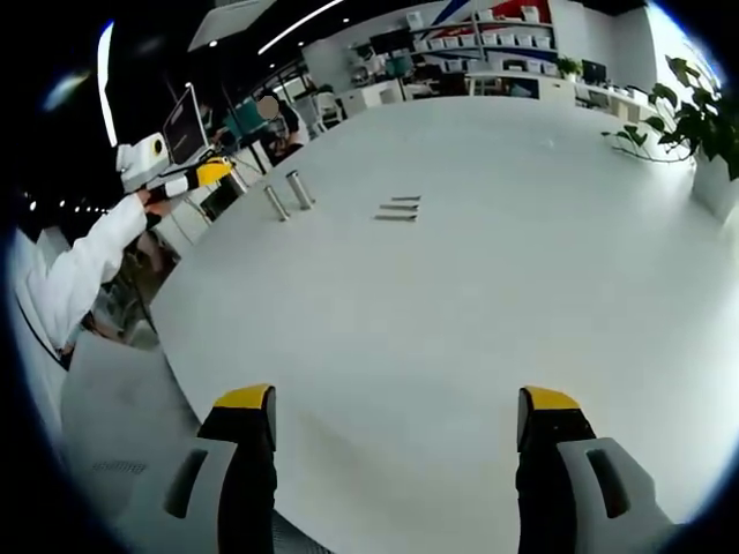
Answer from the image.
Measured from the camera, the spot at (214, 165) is 236 millimeters away.
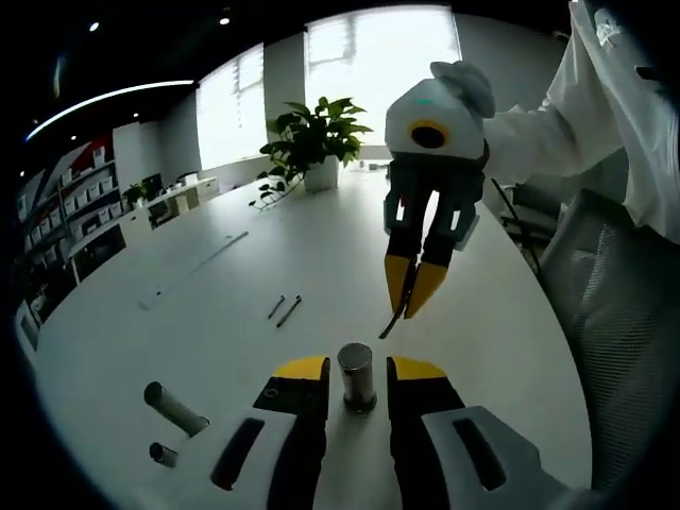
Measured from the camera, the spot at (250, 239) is 439 millimeters away.
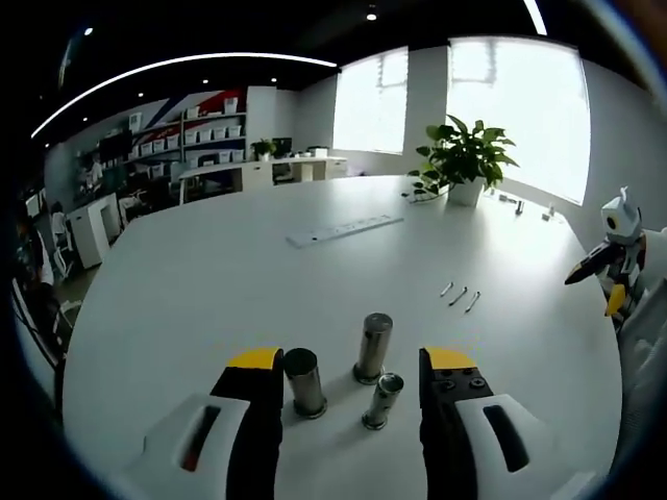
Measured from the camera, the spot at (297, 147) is 5008 millimeters away.
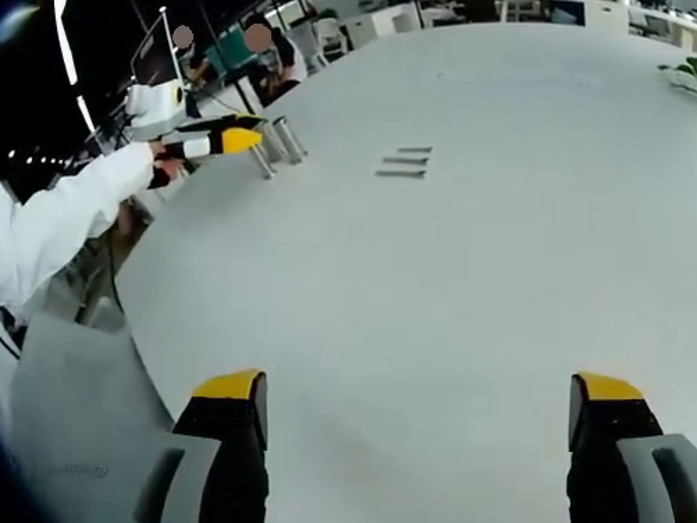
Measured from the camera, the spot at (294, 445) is 152 millimeters away.
